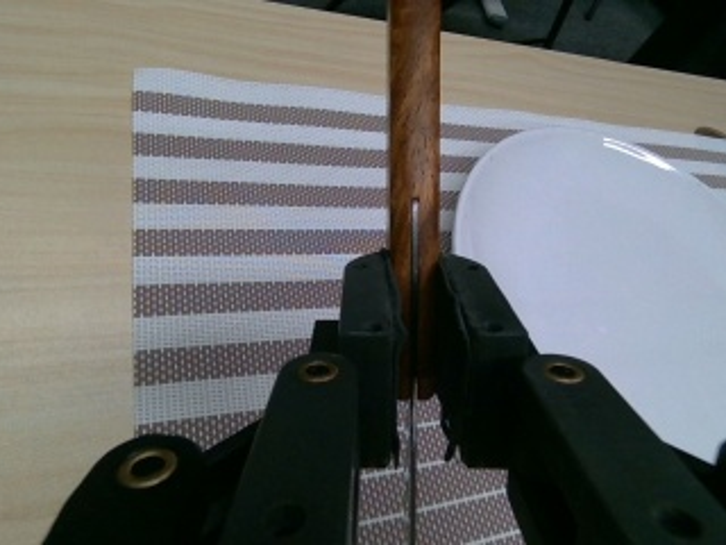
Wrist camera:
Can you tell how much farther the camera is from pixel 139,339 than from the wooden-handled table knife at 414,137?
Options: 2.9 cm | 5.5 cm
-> 5.5 cm
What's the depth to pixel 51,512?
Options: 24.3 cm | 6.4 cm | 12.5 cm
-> 12.5 cm
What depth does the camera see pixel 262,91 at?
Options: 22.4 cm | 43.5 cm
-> 22.4 cm
